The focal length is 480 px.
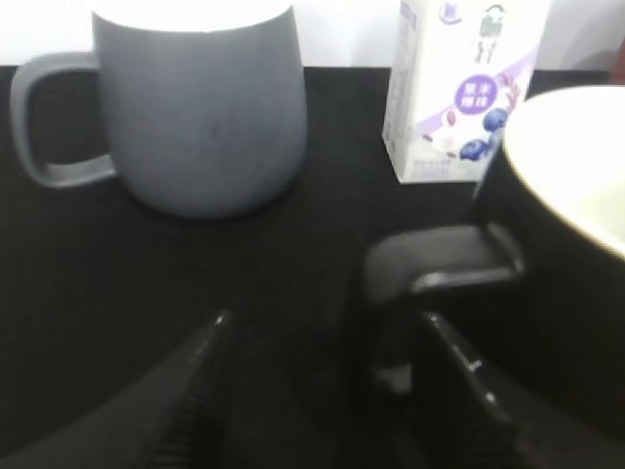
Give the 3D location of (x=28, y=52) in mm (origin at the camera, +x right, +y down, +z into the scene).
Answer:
(-198, -116, 339)

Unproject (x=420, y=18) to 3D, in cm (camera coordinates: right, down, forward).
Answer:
(4.5, -8.4, 20.3)

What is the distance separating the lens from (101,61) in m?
0.18

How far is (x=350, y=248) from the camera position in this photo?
0.647 feet

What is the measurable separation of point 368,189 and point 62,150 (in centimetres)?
15.8

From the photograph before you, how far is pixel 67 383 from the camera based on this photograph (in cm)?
14.5

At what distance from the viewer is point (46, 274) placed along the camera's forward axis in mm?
181

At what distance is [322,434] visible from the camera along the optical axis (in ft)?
0.44

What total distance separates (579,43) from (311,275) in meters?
0.29

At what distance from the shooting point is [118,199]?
8.57 inches

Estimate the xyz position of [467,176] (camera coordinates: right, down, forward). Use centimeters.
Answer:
(7.6, -2.1, 23.8)

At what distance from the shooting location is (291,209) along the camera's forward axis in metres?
0.22

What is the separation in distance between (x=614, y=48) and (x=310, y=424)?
35.8cm

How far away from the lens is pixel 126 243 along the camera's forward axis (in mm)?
195

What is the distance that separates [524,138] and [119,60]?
13.6 cm

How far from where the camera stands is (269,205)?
0.22 metres

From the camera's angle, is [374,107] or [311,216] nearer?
[311,216]

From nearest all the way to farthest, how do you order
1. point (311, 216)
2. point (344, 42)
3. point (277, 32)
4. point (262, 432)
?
point (262, 432) → point (277, 32) → point (311, 216) → point (344, 42)

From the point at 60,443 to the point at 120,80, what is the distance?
141 mm

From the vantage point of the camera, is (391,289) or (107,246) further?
(107,246)

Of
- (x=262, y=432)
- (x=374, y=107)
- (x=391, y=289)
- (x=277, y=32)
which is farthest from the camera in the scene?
(x=374, y=107)

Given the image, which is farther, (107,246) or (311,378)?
(107,246)
